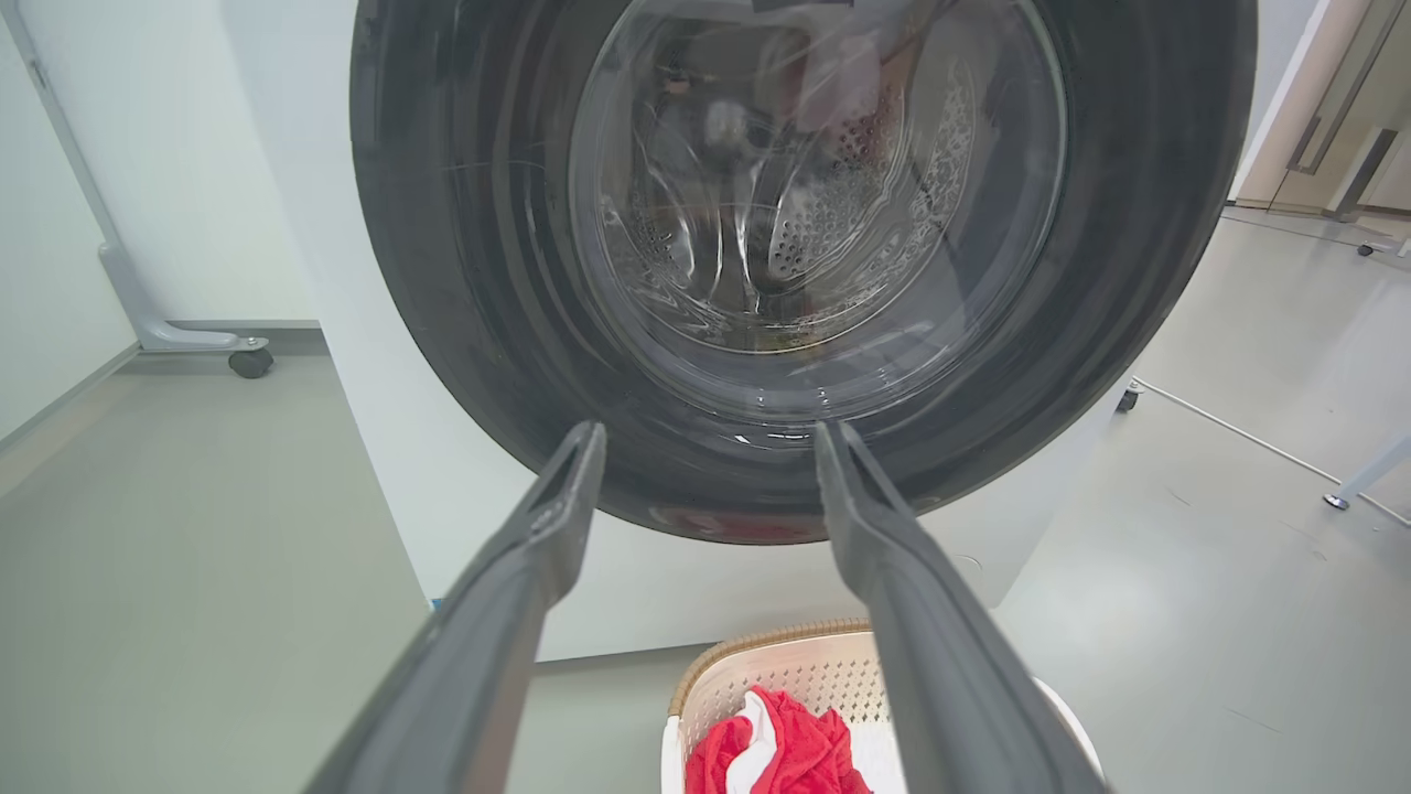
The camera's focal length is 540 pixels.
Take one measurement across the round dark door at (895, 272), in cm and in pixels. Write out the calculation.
Actual span ~ 48.9 cm
Endpoints: (381, 272), (1193, 272)
Span in pixels = 1193 - 381 = 812 px
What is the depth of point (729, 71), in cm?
29.1
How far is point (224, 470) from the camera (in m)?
0.745
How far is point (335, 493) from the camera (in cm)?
73.3
